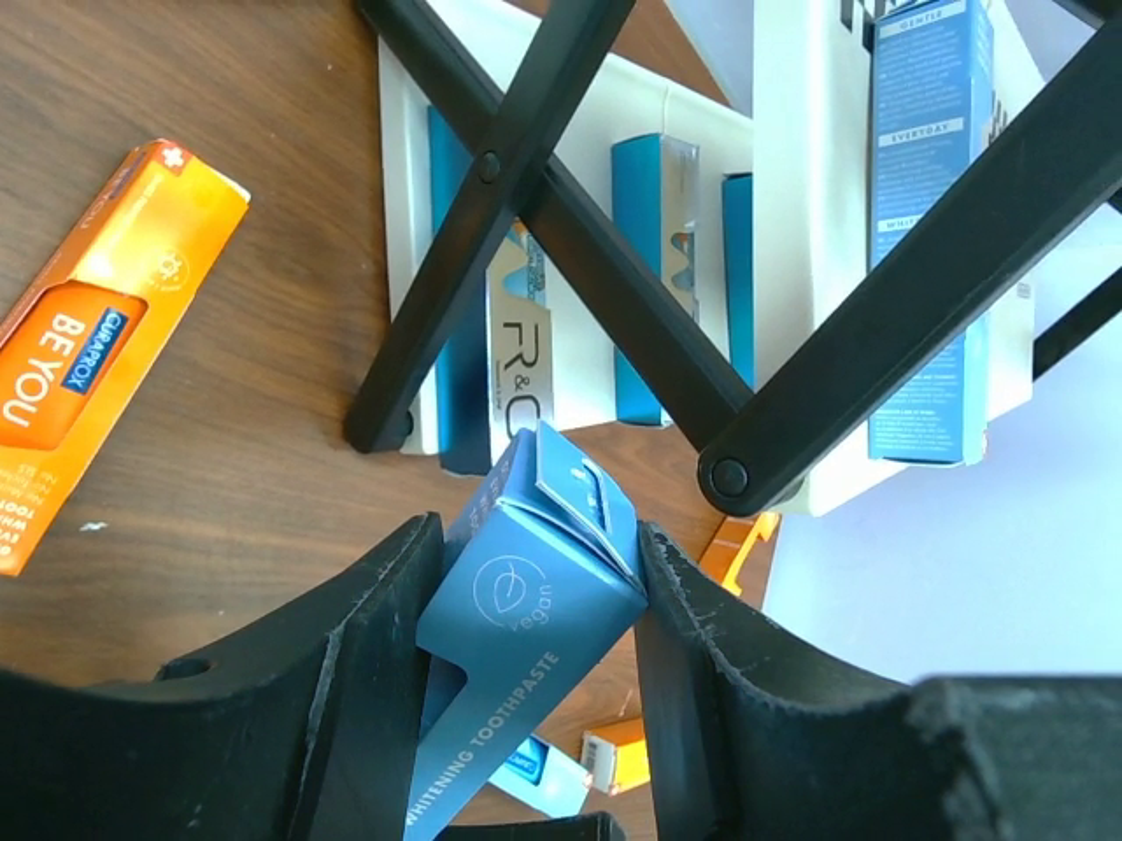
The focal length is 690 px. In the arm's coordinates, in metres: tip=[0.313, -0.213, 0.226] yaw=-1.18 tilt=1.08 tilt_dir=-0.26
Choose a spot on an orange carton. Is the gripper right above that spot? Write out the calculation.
Orange carton: pixel (92, 325)
Going straight down, the gripper lands at: (168, 462)
Error right in the image ≈ -0.034 m
Error up in the image ≈ 0.053 m
Image right, in the arm's axes = (cos(yaw), sin(yaw)) = (cos(-1.18), sin(-1.18)) = (0.381, -0.925)
Image up, in the arm's axes = (-sin(yaw), cos(yaw)) = (0.925, 0.381)
Move = error right × image right + error up × image up = -0.034 × (0.381, -0.925) + 0.053 × (0.925, 0.381) = (0.036, 0.052) m
Target = tip + move = (0.313, -0.213) + (0.036, 0.052) = (0.349, -0.161) m
Length of the move = √(0.036² + 0.052²) = 0.063 m
Lined up (within 0.02 m)? 0.063 ≥ 0.02, so no
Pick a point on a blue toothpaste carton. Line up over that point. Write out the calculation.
Blue toothpaste carton: pixel (539, 594)
Going straight down, the gripper lands at: (168, 462)
Error right in the image ≈ -0.024 m (as if seen from straight overhead; perspective puts the point's pixel right of the landing spot)
Error up in the image ≈ -0.002 m
Image right, in the arm's axes = (cos(yaw), sin(yaw)) = (cos(-1.18), sin(-1.18)) = (0.381, -0.925)
Image up, in the arm's axes = (-sin(yaw), cos(yaw)) = (0.925, 0.381)
Move = error right × image right + error up × image up = -0.024 × (0.381, -0.925) + (-0.002) × (0.925, 0.381) = (-0.011, 0.021) m
Target = tip + move = (0.313, -0.213) + (-0.011, 0.021) = (0.302, -0.192) m
Length of the move = √((-0.011)² + 0.021²) = 0.024 m
Already lined up (within 0.02 m)? 0.024 ≥ 0.02, so no
